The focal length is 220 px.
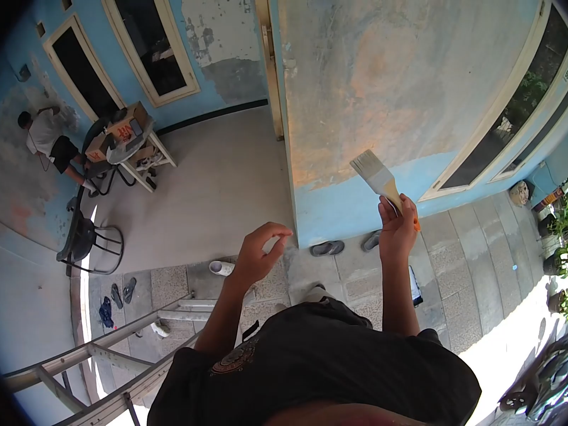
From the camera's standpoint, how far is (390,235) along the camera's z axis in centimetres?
40.8

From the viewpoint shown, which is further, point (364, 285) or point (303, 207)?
point (364, 285)

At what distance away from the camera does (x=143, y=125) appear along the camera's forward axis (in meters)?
1.494

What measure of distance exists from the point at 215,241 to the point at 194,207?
0.377 metres

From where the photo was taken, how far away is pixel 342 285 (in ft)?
4.926

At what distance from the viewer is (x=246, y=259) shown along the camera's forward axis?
402mm

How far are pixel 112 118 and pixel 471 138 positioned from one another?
8.547 feet

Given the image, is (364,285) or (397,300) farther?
(364,285)

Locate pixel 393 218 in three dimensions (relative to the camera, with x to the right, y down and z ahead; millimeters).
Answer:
(233, 12, 428)

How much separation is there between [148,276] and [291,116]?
179.9 centimetres

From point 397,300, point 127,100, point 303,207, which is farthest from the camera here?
point 127,100

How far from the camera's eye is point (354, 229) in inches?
57.73

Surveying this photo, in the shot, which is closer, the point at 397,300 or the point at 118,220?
the point at 397,300

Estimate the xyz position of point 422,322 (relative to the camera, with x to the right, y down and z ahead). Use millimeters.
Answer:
(1075, 867, 1300)

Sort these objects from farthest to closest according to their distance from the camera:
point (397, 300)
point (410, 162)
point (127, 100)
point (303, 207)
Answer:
point (127, 100)
point (303, 207)
point (410, 162)
point (397, 300)

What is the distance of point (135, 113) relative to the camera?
4.666 ft

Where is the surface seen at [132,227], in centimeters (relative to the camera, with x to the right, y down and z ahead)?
(-145.5, 14.3, 171.7)

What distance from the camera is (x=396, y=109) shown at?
52.3 centimetres

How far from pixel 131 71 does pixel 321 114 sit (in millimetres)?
2197

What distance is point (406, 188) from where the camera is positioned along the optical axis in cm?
102.5

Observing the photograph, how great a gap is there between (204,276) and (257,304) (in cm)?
46.2

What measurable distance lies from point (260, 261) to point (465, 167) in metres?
2.001

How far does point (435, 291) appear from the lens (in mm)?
1383
